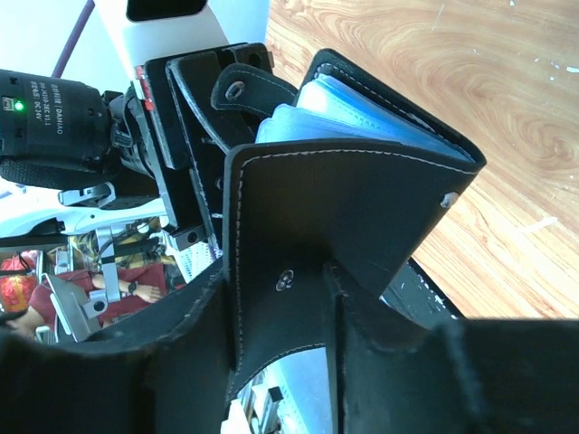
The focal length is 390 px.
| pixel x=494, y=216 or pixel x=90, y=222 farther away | pixel x=90, y=222 |
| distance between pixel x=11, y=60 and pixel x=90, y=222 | 33.0 cm |
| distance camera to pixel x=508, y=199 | 29.5 cm |
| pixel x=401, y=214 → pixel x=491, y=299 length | 24.4 cm |
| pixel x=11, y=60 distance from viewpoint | 60.5 cm |
